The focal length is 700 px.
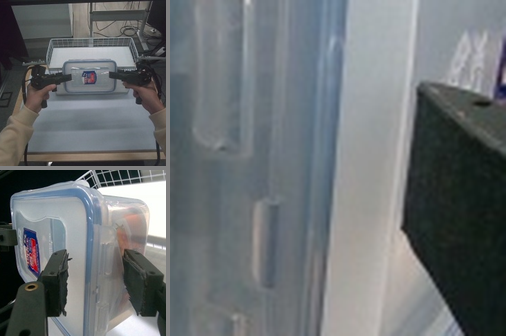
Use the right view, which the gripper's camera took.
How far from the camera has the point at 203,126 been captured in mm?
109

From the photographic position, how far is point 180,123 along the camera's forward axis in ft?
0.36

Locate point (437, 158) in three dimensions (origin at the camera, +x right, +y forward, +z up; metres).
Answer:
(0.014, 0.106, 0.001)

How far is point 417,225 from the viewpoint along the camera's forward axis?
0.377ft

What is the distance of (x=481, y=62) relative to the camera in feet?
0.66

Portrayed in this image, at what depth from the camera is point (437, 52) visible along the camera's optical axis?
17.1 cm

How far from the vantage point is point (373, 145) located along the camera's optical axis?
5.36 inches

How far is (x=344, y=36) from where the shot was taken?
103mm

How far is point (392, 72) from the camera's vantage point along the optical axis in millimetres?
142

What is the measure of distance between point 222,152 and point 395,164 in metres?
0.05

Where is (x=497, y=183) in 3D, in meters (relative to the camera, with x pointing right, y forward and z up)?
(0.019, 0.090, -0.002)

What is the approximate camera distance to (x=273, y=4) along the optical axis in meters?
0.10

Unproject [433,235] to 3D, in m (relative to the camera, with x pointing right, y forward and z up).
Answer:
(0.014, 0.108, -0.010)

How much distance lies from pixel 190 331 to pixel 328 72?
56 mm
